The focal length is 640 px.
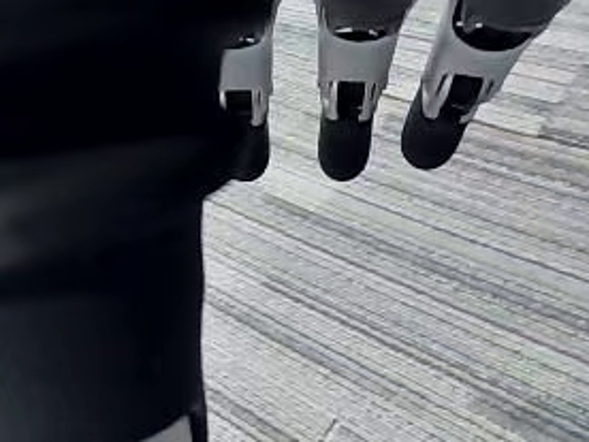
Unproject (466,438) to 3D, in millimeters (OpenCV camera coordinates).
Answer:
(128, 162, 472)

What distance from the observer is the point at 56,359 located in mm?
52

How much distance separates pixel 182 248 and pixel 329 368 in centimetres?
49.4

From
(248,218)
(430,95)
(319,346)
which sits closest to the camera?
(430,95)

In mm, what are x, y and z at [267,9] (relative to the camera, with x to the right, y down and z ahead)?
(-3, -22, 72)

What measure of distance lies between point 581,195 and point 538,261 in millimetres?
74

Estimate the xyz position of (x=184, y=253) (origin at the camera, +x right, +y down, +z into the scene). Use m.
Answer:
(-0.010, 0.003, 0.061)

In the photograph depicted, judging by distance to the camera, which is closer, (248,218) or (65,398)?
(65,398)

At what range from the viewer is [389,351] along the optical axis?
53.4cm

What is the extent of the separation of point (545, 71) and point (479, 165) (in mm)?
124

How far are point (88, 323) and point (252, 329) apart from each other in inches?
21.17

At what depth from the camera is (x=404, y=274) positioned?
57.6 centimetres

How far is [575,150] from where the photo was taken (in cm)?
60.6

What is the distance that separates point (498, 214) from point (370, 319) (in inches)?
5.72

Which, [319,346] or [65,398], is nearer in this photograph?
[65,398]

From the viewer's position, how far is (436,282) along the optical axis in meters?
0.56

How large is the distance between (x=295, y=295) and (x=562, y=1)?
19.05 inches

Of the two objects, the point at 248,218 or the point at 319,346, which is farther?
the point at 248,218

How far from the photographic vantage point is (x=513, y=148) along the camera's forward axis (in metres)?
0.63

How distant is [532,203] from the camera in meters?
0.58

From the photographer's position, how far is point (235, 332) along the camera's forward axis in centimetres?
58.5

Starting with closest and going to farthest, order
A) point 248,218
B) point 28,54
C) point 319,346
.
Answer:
point 28,54
point 319,346
point 248,218

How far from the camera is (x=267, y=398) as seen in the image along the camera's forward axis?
534mm
